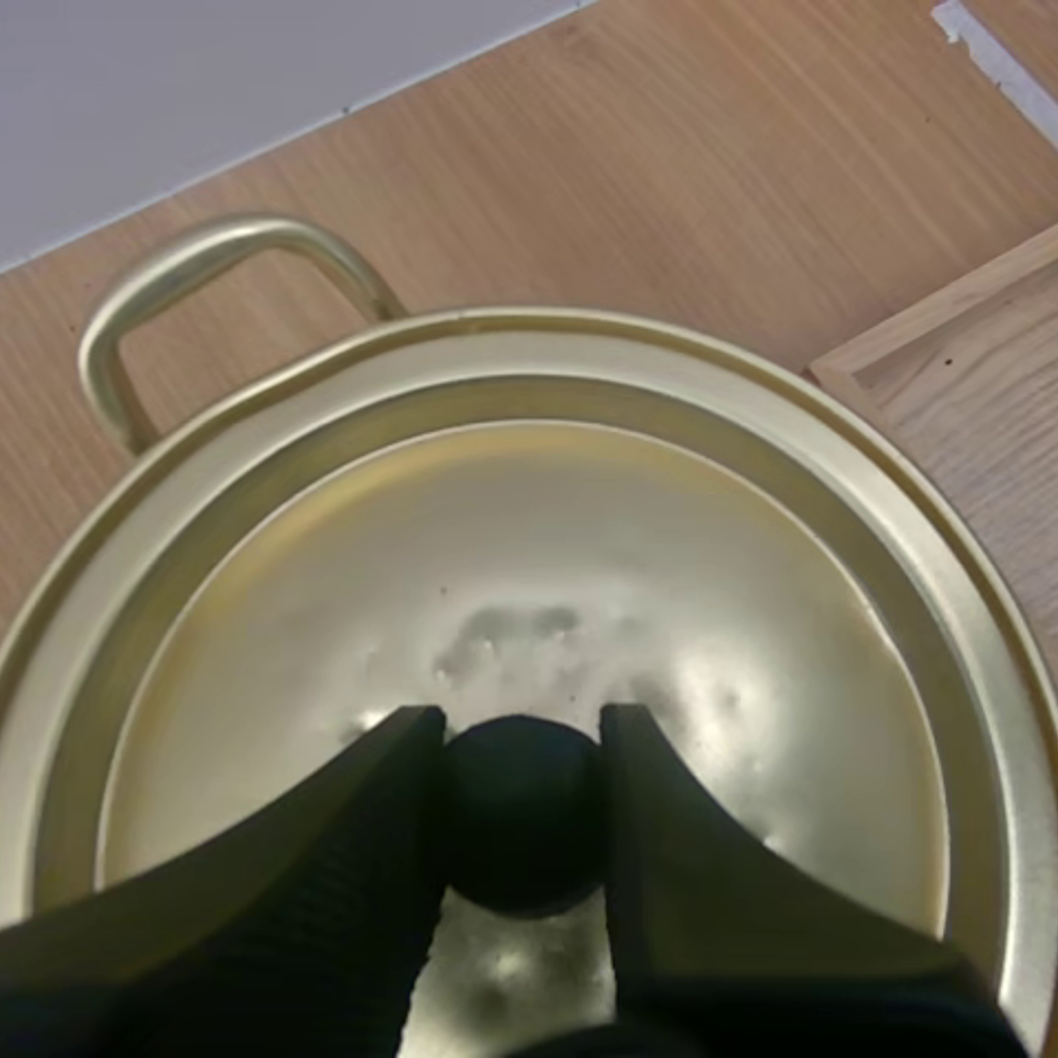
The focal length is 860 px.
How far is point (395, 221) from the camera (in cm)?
24.7
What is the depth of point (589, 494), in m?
0.147
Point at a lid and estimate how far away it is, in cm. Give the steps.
Location: (490, 512)
Endpoints: (30, 604), (1057, 705)
Span in the image = √((1057 - 30)² + (705 - 604)²) = 1032 px
True span ≈ 16.6 cm
Depth = focal length · true span / span in the image = 860 · 16.6 / 1032 = 13.8 cm
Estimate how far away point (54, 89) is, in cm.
25.9
